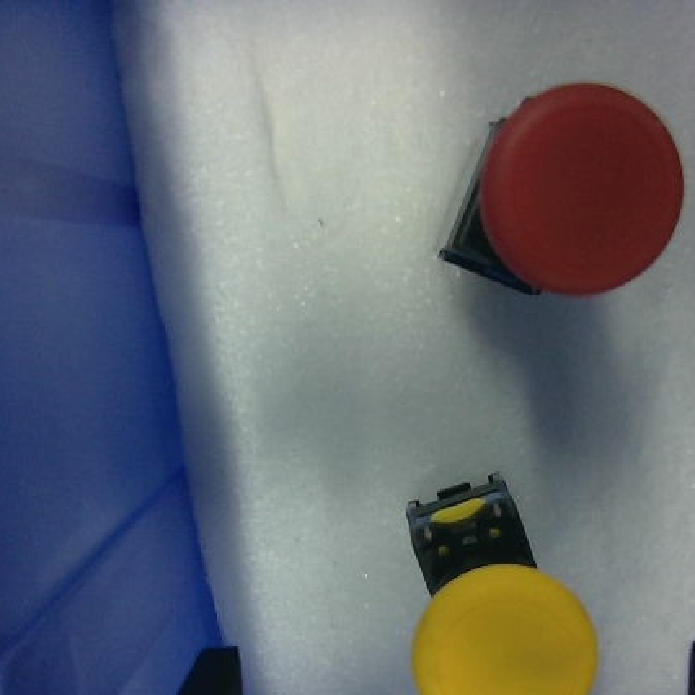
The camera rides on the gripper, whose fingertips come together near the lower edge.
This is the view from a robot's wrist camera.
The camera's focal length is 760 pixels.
- For the gripper to line up with the yellow button at pixel column 506, row 653, what vertical move in the end effector's frame is needed? Tell me briefly.
- That's 0.7 cm up, gripper frame.
- Q: how far are the fingertips from the red button at pixel column 586, row 188? Reply in plain English.
- About 10.0 cm from the red button at pixel column 586, row 188.
- Could you tell me how far to the left or right the yellow button at pixel column 506, row 653 is from the fingers? Tell me briefly.
- That's 0.9 cm to the right.
- distance from camera to the yellow button at pixel column 506, row 653? Tell me briefly.
- That's 15.1 cm.
